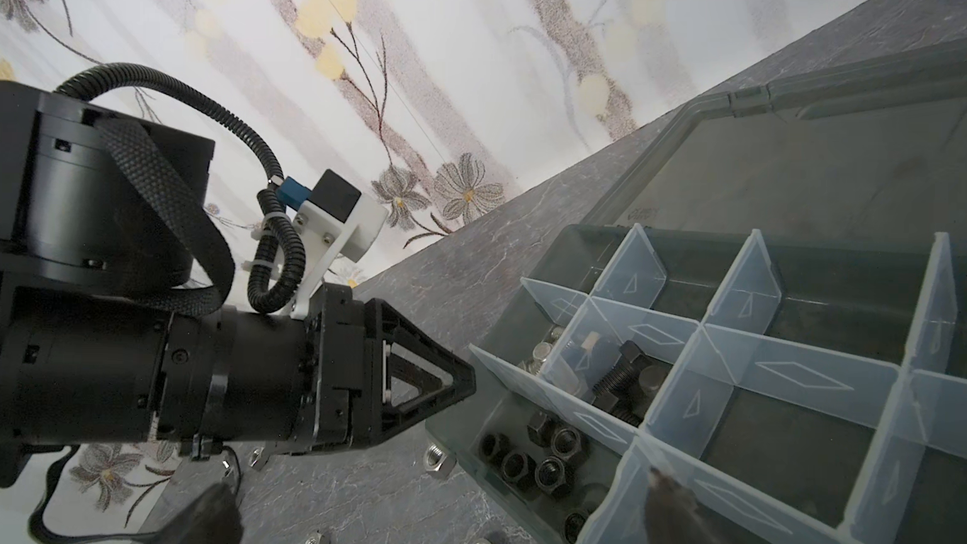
Operator: Considering only up and down in the image, which one takes the gripper away from the wide thin nut @ 318,541?
Robot: up
Operator: Does the wide thin nut @ 318,541 have to move left or right to be centred horizontally in the picture?
Robot: right
Operator: Tell me whether the black hex nut @ 519,465 is left or right of the wide thin nut @ 318,541 in the image.
Robot: right
